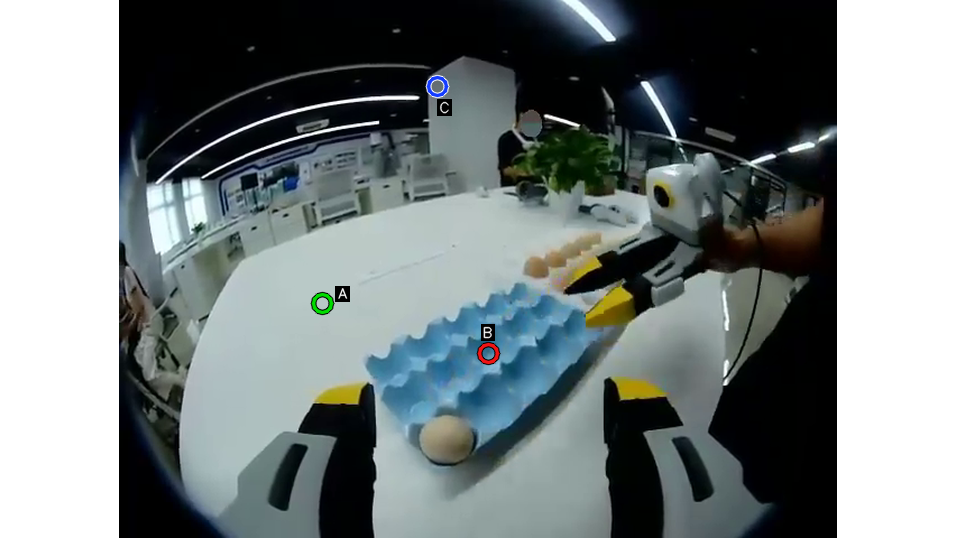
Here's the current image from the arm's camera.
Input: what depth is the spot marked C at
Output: The depth is 288.6 cm.
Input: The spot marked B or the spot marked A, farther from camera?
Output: The spot marked A is further away.
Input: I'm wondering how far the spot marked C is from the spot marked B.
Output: 412.5 cm or so.
